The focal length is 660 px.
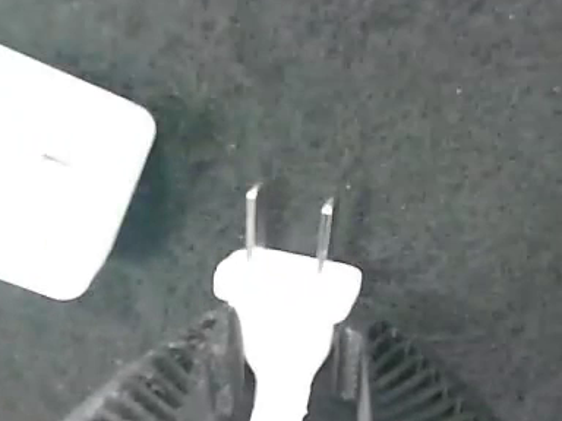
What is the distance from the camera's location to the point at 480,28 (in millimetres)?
108

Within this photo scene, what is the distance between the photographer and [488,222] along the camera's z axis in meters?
0.12

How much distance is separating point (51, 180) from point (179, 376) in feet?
0.12

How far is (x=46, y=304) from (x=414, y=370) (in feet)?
0.22

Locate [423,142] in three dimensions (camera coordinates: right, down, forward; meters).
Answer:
(0.024, -0.012, 0.113)

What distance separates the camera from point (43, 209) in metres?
0.10

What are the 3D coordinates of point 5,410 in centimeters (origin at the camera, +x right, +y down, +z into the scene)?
(-5.3, 3.8, 12.7)

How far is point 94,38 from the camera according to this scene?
0.354 feet

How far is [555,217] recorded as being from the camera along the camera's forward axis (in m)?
0.12

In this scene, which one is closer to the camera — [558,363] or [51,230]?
[51,230]

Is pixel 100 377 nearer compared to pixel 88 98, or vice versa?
pixel 88 98

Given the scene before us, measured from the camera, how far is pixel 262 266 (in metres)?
0.12

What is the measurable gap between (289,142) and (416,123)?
0.02 metres

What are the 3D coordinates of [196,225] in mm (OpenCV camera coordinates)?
(-15, 3, 117)

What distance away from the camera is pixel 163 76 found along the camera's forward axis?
11.0 centimetres

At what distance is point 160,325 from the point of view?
0.403 ft

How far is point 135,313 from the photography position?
122 mm

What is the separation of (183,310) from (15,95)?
0.156 feet

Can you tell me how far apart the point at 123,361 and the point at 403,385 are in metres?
0.05

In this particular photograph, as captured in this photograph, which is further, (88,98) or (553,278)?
(553,278)
